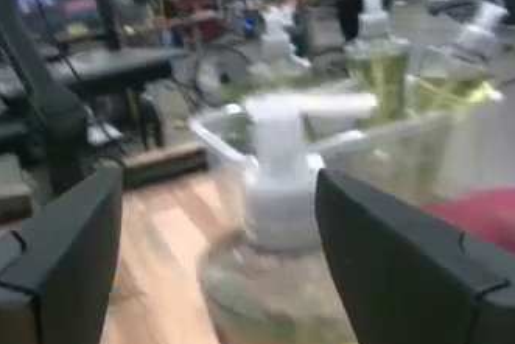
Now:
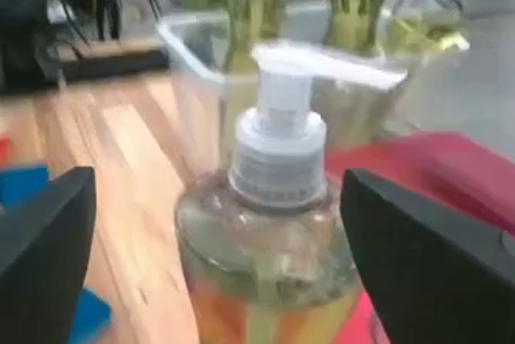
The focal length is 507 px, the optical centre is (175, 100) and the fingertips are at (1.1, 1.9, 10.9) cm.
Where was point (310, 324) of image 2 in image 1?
out of view
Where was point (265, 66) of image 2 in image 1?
[257, 116]
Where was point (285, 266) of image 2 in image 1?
[307, 304]
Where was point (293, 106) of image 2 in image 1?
[288, 148]
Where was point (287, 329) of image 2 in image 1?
out of view
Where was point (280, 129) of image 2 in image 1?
[281, 173]
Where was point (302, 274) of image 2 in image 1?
[322, 309]
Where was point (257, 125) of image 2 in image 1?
[260, 170]
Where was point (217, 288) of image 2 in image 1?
[251, 340]
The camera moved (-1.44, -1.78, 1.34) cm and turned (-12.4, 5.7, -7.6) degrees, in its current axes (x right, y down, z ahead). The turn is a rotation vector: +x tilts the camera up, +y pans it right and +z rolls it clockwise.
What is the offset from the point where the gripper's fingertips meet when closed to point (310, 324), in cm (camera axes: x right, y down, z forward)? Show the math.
In image 1: out of view, so can't triangulate
Depth ≈ 14.9 cm
Right of the camera = (x − centre x) × depth ÷ focal length = (310 − 175) × 14.9 ÷ 507 = 4.0 cm
Down from the camera = (y − centre y) × depth ÷ focal length = (324 − 100) × 14.9 ÷ 507 = 6.6 cm
Offset = (right, down, depth) − fingertips = (4.0, 6.6, 14.9) − (1.1, 1.9, 10.9) = (2.9, 4.7, 4.0) cm
Is that point where the fingertips would close? no
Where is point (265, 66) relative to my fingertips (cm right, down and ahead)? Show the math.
In image 1: (257, 116)
Lens distortion: small
With the camera's turn undone = (257, 116) rotated by (12.4, -5.7, 7.6) degrees = (211, 13)
Shift in x = 211 − 265 = -54 px
Pixels from centre = 211 − 175 = 36 px
Depth = (focal length × move right − pixels from centre × move ahead) ÷ shift = (507 × (-1.44) − 36 × 1.34) ÷ (-54) = (-730.08 − 48.24) ÷ (-54) = -778.32 ÷ (-54) = 14.4 cm
Right of the camera = (x − centre x) × depth ÷ focal length = (265 − 175) × 14.4 ÷ 507 = 2.6 cm
Down from the camera = (y − centre y) × depth ÷ focal length = (66 − 100) × 14.4 ÷ 507 = -1.0 cm
Offset = (right, down, depth) − fingertips = (2.6, -1.0, 14.4) − (1.1, 1.9, 10.9) = (1.5, -2.9, 3.5) cm
Is that point where the fingertips would close? no
